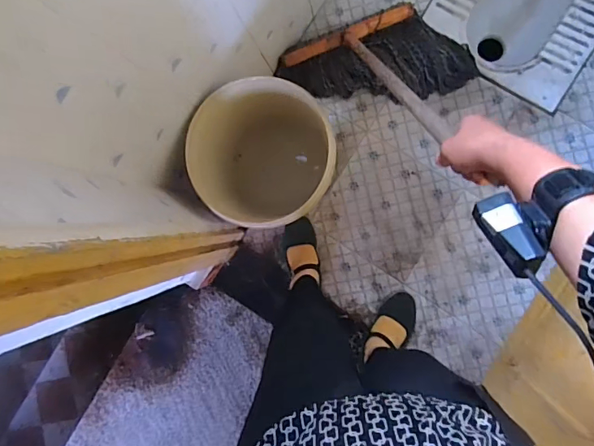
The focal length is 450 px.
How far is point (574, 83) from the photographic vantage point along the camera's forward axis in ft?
4.246

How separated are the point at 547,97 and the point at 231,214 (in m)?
0.956

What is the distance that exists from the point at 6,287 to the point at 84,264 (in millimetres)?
115

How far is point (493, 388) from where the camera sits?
1.194m

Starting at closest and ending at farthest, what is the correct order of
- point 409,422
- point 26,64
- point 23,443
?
point 409,422, point 26,64, point 23,443

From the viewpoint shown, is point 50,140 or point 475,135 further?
point 50,140

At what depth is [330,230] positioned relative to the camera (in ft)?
4.298

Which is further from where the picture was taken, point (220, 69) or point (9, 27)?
point (220, 69)

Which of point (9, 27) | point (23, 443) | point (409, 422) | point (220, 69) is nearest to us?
point (409, 422)

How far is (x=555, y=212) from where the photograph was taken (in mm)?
373

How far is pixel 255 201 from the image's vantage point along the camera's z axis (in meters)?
1.378

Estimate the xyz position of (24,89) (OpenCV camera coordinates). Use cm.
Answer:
(-34.2, -16.9, 54.4)

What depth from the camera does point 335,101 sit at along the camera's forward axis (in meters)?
1.329

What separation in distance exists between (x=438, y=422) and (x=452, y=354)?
949 millimetres

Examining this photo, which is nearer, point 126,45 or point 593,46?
point 126,45

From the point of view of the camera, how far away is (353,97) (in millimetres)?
1326

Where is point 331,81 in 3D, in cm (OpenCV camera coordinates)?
(9.8, -41.9, 130.0)

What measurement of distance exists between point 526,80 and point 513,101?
0.304ft

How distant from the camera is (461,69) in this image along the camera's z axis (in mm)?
1284

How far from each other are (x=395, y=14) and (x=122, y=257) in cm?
102.6

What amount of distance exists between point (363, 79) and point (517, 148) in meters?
0.939

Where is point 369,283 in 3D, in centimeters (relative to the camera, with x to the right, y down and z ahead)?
(20.2, 16.7, 130.4)

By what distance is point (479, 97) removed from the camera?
1302 millimetres
